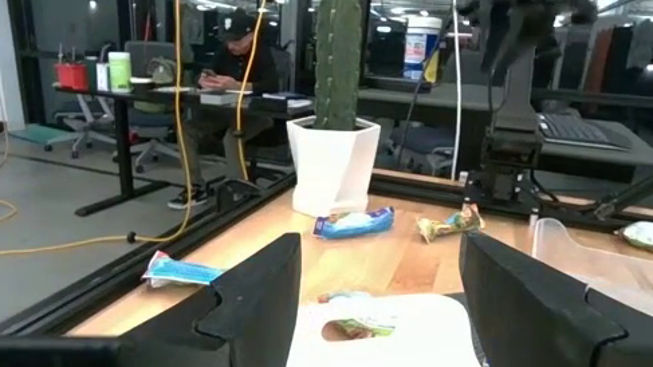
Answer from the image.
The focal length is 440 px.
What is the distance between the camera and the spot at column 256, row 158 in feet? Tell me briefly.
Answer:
11.1 feet, roughly.
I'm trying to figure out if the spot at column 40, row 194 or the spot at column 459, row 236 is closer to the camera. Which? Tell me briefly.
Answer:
The spot at column 459, row 236 is the nearer one.
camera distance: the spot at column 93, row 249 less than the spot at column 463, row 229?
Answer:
No
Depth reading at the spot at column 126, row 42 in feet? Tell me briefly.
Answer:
13.3 feet from the camera.
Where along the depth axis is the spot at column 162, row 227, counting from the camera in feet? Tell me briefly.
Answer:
It's about 9.2 feet away.
